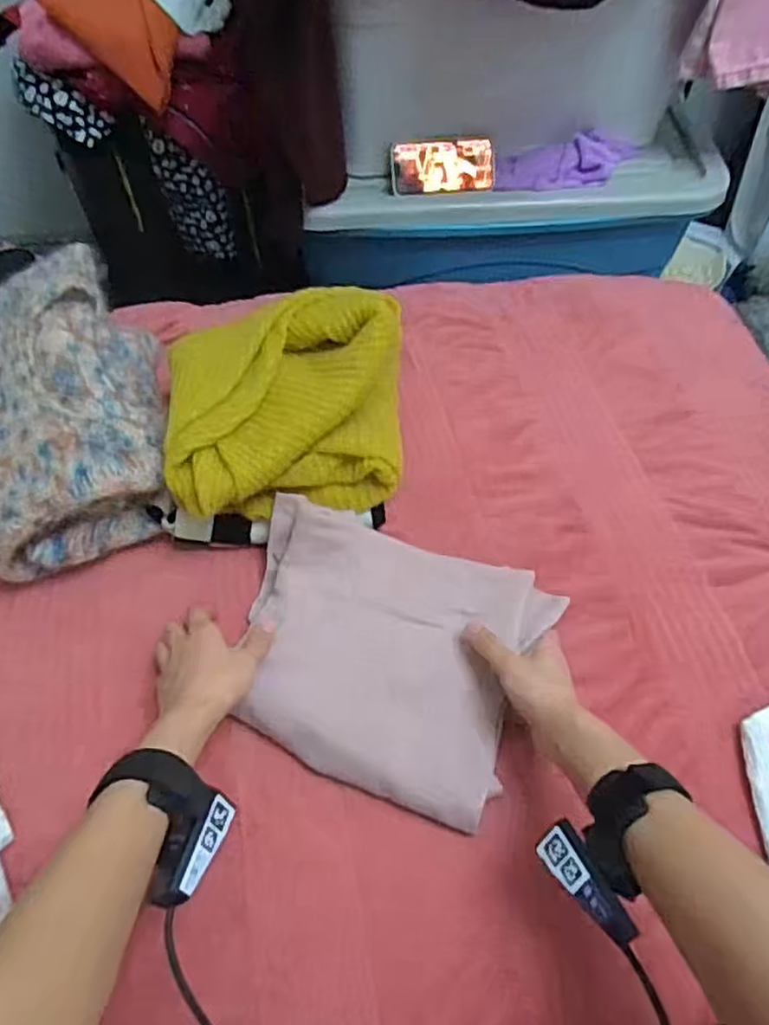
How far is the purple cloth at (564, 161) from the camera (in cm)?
105.8
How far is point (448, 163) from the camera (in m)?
1.024
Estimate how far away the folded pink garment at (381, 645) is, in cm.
56.7
